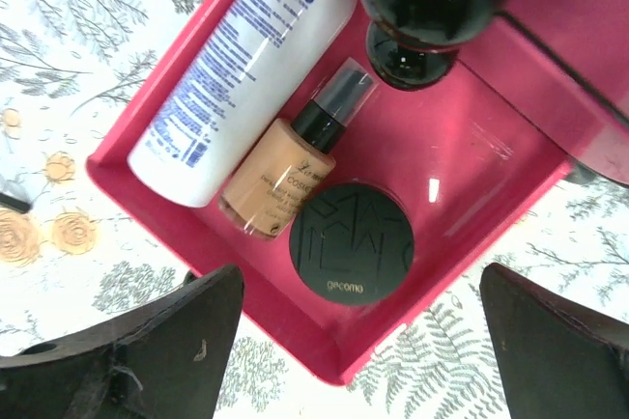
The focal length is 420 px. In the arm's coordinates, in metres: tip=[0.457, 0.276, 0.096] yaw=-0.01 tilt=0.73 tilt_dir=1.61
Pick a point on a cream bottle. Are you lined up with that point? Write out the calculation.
Cream bottle: pixel (289, 163)
Where the gripper would land if lowered straight down: (367, 242)
Error right in the picture ≈ -0.035 m
Error up in the picture ≈ 0.038 m
Picture right, in the arm's axes = (cos(yaw), sin(yaw)) = (cos(-0.01), sin(-0.01)) = (1.000, -0.010)
Picture up, in the arm's axes = (-sin(yaw), cos(yaw)) = (0.010, 1.000)
Move = error right × picture right + error up × picture up = -0.035 × (1.000, -0.010) + 0.038 × (0.010, 1.000) = (-0.035, 0.038) m
Goal = tip + move = (0.457, 0.276) + (-0.035, 0.038) = (0.422, 0.314) m
Length of the move = √((-0.035)² + 0.038²) = 0.052 m
Lined up (within 0.02 m)? 0.052 ≥ 0.02, so no
